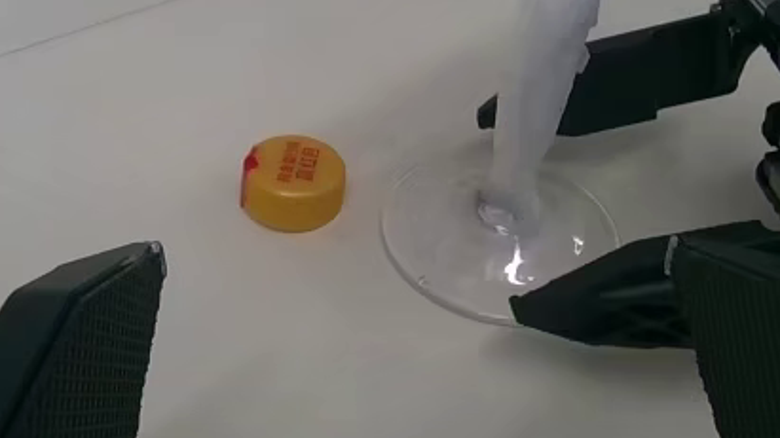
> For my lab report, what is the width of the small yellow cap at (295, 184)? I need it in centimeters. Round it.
3 centimeters
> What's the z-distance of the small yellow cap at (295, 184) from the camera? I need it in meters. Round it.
0.21 meters
